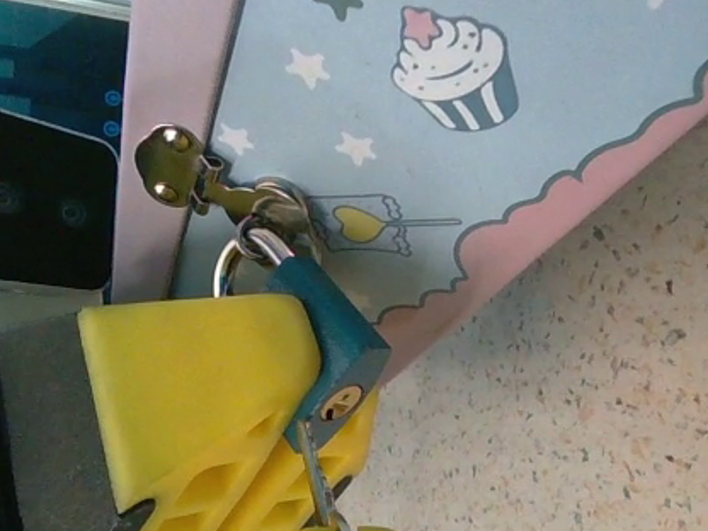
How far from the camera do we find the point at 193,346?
10.5 cm

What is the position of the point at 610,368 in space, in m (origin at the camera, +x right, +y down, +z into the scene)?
(0.068, 0.027, 0.176)

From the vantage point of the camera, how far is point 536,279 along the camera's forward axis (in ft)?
0.69

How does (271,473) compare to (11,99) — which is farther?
(11,99)

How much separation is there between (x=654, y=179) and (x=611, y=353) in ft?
0.15

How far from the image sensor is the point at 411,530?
0.27 metres

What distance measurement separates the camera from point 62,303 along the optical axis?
6.66 inches

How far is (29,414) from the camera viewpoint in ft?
0.38

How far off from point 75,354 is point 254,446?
0.03 meters

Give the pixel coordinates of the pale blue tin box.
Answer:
(508, 108)

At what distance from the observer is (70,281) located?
16.9 cm

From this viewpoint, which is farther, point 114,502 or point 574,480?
point 574,480

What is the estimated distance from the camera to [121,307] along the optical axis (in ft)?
0.35

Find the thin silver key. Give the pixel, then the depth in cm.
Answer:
(319, 480), 10.6 cm

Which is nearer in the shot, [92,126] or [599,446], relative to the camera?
[599,446]

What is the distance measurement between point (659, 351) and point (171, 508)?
0.394 ft

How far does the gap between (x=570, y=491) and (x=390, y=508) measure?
0.13m

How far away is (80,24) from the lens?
0.77 meters

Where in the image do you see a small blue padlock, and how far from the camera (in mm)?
(331,349), 108 mm

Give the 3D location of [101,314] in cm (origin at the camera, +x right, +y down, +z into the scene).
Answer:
(-4.0, 0.8, 10.4)
